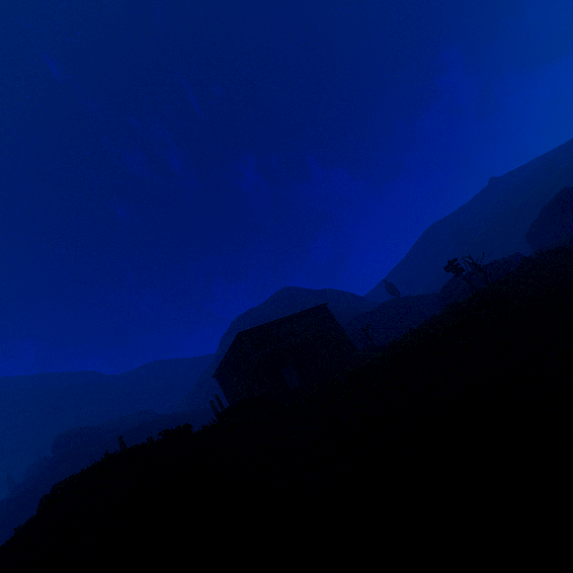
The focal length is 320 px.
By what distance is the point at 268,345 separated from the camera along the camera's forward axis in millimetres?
25465

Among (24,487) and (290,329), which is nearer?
(290,329)

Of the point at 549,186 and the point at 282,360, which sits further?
the point at 549,186

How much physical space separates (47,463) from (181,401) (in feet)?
91.2

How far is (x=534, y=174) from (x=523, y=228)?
29678mm

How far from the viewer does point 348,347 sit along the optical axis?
1141 inches

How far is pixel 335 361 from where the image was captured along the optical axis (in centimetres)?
2734

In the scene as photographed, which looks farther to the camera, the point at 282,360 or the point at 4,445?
the point at 4,445

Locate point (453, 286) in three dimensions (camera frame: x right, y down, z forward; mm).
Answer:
(21032, 174, 40035)

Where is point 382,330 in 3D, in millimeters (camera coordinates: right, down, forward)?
(13430, 6262, 44194)

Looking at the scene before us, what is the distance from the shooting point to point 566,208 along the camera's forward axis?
4122 cm

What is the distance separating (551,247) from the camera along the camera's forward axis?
34.1 meters

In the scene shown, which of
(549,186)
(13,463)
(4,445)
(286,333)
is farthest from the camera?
(4,445)

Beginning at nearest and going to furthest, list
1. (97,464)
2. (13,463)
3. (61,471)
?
(97,464)
(61,471)
(13,463)

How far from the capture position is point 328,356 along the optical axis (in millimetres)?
27298

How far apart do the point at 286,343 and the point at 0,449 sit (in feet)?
270

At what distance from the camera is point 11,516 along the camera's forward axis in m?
39.5

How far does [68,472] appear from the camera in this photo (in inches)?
1672

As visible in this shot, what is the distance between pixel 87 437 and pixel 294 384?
40.9m

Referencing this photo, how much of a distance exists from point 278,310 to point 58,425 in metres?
60.5

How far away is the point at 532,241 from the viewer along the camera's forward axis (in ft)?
154

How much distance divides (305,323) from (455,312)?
1297cm

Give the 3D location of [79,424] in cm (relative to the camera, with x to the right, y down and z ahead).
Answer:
(-5073, 3395, 7597)
